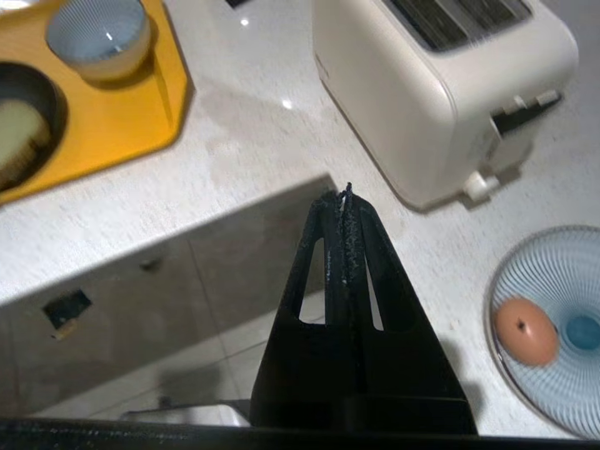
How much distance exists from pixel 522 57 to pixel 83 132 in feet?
1.48

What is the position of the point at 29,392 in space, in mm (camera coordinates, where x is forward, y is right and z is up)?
(1149, -769, -476)

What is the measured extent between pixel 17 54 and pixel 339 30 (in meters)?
0.45

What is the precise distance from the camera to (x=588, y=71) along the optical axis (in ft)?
1.53

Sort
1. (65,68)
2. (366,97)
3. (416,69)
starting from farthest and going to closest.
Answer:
(65,68)
(366,97)
(416,69)

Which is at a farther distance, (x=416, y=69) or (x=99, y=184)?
(x=99, y=184)

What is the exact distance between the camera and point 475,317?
1.193 ft

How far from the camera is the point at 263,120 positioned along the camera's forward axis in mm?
465

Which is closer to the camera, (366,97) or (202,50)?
(366,97)

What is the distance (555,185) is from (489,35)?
0.20 metres

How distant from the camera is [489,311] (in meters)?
0.34

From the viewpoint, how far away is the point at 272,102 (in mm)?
475

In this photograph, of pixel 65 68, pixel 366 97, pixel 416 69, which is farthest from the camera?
pixel 65 68

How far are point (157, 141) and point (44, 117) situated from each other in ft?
0.46

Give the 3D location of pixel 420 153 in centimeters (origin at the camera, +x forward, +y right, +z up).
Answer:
(32.0, 9.6, 5.7)

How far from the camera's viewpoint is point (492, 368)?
1.131ft

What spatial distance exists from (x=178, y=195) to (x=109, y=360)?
0.94 metres

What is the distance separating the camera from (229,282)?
124.1 cm

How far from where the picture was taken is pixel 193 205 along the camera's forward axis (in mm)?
426

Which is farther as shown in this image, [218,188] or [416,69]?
[218,188]

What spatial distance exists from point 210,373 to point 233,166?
0.86 meters

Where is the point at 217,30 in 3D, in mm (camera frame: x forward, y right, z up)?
(532, -108, 255)

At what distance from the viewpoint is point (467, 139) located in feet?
0.97
